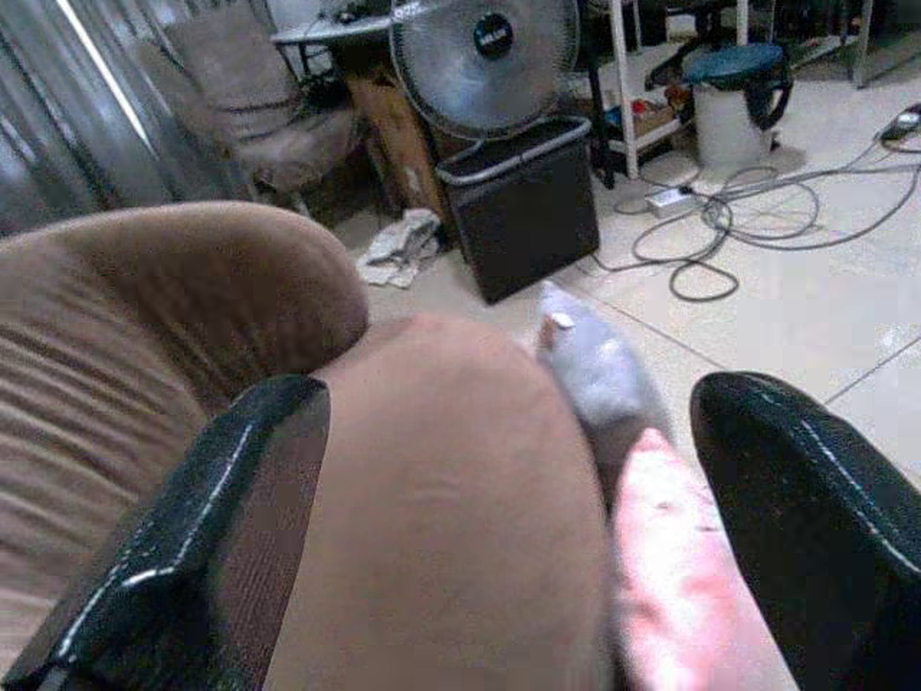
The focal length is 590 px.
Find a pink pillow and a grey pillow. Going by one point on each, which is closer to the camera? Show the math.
Pink pillow: pixel (695, 634), depth ≈ 46.3 cm
Grey pillow: pixel (599, 373), depth ≈ 72.0 cm
Depths: 46.3 < 72.0
Answer: pink pillow
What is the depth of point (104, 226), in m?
0.74
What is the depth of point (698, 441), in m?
0.10
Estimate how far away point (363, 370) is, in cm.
83.2
